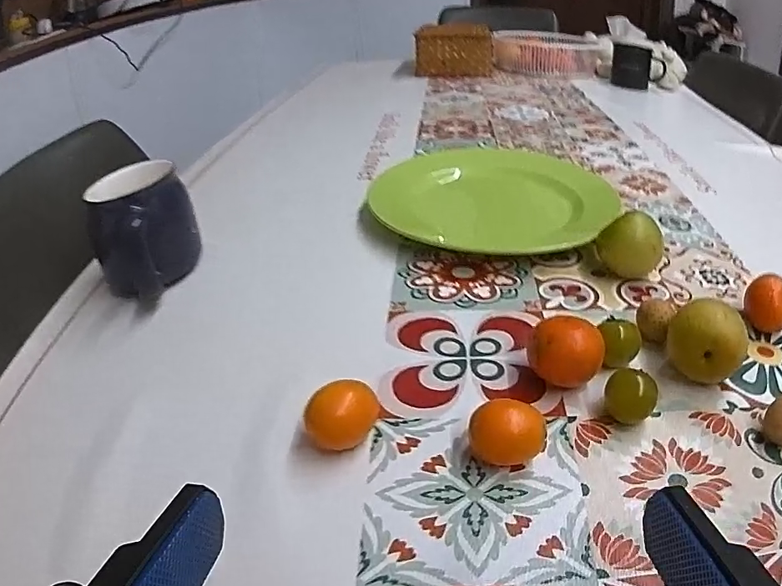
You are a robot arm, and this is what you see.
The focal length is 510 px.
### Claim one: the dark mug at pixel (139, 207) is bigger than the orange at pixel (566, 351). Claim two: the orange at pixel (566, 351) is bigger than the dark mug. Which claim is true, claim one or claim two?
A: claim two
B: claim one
B: claim one

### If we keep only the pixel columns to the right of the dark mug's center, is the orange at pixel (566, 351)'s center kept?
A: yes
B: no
A: yes

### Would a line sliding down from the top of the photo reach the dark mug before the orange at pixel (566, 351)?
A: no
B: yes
B: yes

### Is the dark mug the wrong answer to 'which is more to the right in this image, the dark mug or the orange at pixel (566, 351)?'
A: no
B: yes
B: yes

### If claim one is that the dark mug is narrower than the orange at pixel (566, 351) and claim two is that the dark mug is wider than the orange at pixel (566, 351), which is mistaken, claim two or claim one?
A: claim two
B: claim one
B: claim one

